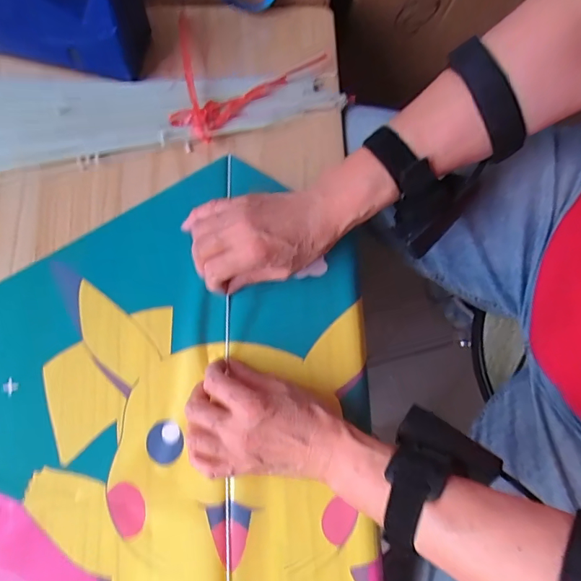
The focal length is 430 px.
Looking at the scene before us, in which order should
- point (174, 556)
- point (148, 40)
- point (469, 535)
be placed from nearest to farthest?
point (469, 535)
point (174, 556)
point (148, 40)

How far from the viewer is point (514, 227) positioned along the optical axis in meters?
0.45

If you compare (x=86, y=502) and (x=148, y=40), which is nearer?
(x=86, y=502)

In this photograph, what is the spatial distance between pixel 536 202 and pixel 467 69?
0.17 metres

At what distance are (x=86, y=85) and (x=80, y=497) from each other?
0.40 metres

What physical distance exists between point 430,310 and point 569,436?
57.1cm

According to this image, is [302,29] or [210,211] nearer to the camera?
[210,211]

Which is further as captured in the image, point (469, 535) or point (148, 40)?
point (148, 40)

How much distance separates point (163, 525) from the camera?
0.33 metres

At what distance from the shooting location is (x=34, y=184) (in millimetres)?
399

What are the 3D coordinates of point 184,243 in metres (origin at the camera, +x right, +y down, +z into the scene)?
(-0.103, -0.043, 0.399)

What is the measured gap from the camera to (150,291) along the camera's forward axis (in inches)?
15.25

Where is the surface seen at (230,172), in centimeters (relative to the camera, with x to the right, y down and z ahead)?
(-6.3, -11.6, 43.1)

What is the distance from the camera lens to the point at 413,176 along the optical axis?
33.7 cm

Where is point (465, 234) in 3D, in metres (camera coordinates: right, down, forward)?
(0.166, -0.052, 0.455)

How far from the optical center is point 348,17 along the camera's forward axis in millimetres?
551

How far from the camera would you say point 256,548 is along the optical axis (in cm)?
34.1

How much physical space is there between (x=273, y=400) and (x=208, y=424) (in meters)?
0.06

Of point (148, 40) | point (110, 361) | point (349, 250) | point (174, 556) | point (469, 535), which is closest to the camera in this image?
point (469, 535)

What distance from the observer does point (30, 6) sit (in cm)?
37.5

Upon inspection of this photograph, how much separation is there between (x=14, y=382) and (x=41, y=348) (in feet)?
0.12

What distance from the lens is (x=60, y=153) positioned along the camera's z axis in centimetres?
40.9

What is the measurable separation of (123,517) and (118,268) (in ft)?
0.73
